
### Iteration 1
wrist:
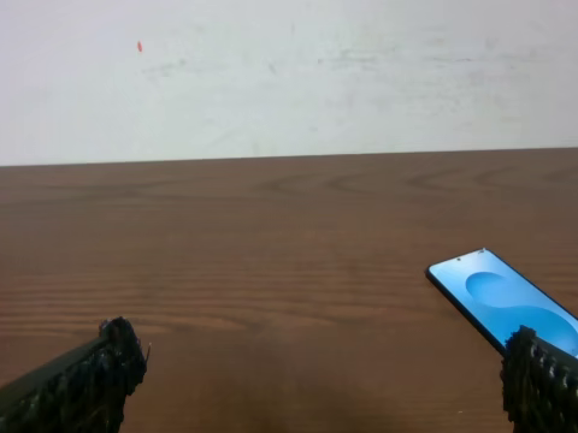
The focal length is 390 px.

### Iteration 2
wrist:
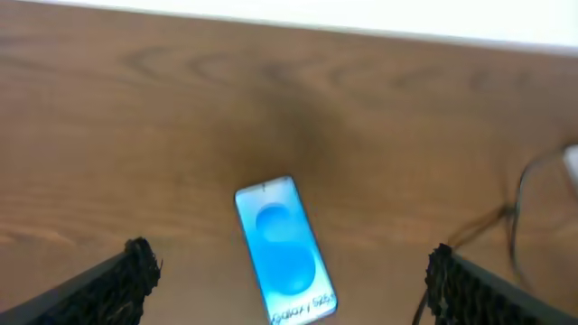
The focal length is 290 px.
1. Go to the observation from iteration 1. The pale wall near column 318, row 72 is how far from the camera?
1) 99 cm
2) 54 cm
2)
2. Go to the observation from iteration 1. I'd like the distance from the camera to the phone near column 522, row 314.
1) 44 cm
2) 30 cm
2)
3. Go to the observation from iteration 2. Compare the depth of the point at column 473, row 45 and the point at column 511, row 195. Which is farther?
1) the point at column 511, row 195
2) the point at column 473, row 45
2)
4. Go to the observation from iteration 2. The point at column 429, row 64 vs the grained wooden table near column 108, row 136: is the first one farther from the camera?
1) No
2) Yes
2)
